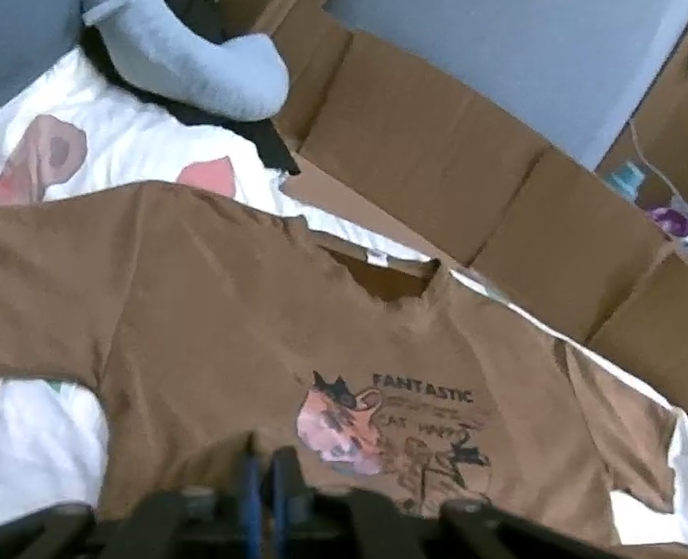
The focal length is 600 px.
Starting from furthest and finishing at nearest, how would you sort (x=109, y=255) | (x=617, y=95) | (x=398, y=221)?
(x=398, y=221), (x=617, y=95), (x=109, y=255)

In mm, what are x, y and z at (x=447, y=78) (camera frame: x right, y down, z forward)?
(137, -256, 720)

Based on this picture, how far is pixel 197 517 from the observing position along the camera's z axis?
0.091 meters

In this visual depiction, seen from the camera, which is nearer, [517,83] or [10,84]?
[10,84]

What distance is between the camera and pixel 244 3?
733 mm

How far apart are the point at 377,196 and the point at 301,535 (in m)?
0.763

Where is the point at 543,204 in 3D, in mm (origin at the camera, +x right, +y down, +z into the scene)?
(260, -98, 736)

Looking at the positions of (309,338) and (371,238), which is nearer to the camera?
(309,338)

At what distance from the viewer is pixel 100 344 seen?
0.410m

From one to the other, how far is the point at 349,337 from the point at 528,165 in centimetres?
34.9

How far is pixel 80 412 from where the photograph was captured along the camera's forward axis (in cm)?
37.1

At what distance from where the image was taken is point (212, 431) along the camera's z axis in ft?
1.329

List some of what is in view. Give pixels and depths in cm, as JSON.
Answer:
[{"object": "white bed sheet", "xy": [9, 440], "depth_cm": 33.2}, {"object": "cardboard", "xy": [489, 177], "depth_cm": 75.6}, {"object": "brown t-shirt", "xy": [265, 320], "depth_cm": 51.9}]

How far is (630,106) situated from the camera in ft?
2.265

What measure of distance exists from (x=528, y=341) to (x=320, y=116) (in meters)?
0.414

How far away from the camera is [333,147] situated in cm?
82.9

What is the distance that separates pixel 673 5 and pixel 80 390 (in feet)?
2.520

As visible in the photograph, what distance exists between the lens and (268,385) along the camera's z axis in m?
0.460
